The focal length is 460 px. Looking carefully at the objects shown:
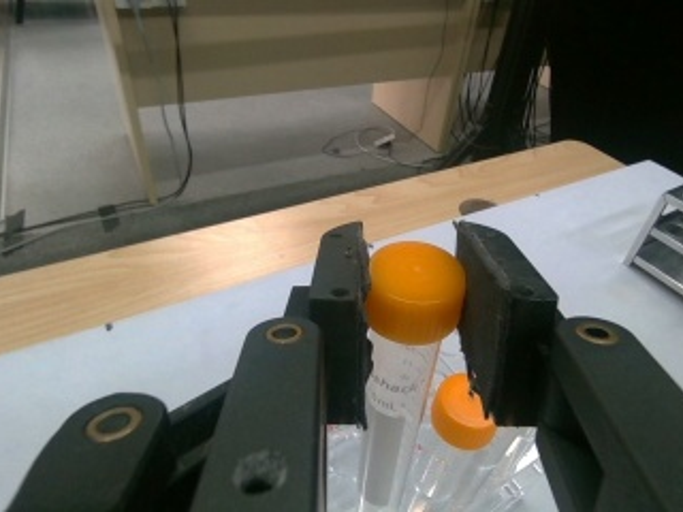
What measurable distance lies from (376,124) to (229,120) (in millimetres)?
675

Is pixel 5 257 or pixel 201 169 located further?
pixel 201 169

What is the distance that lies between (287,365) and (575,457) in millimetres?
47

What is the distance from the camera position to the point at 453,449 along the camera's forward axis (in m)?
0.146

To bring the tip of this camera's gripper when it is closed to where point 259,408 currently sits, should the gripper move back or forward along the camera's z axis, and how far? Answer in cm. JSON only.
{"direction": "back", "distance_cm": 5.2}

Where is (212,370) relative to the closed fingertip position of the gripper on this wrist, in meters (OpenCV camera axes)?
(-0.093, 0.067, 0.174)

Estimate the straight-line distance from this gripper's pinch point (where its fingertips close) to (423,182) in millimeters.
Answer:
412

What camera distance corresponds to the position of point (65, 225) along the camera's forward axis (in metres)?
1.472

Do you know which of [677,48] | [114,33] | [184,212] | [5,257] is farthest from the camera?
[184,212]

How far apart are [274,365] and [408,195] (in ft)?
1.426

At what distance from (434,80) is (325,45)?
0.537 m

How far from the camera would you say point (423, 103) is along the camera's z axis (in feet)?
6.435

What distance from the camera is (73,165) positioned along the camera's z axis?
5.722 ft

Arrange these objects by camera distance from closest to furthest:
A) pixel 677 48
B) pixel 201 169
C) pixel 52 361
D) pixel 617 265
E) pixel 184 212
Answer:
pixel 52 361 < pixel 617 265 < pixel 677 48 < pixel 184 212 < pixel 201 169

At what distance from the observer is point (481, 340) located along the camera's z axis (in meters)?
0.089

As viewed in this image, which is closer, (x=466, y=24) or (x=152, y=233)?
(x=152, y=233)

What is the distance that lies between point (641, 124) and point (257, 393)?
1.390 meters

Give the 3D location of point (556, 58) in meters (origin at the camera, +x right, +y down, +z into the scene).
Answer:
(0.647, -0.595, 1.360)

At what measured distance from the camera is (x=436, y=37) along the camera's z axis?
1.587 meters

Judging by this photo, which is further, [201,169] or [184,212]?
[201,169]

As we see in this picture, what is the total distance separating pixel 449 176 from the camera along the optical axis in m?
0.522

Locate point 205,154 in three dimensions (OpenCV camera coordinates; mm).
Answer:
(-534, -401, 1859)

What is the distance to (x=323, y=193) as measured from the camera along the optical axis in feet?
5.556

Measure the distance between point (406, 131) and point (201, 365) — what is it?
78.31 inches

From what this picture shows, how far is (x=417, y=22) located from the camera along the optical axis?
152.8 centimetres

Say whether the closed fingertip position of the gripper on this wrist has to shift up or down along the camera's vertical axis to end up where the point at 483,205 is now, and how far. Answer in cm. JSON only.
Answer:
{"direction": "up", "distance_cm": 5.5}

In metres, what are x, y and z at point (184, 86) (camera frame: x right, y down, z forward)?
(-0.454, -0.493, 1.365)
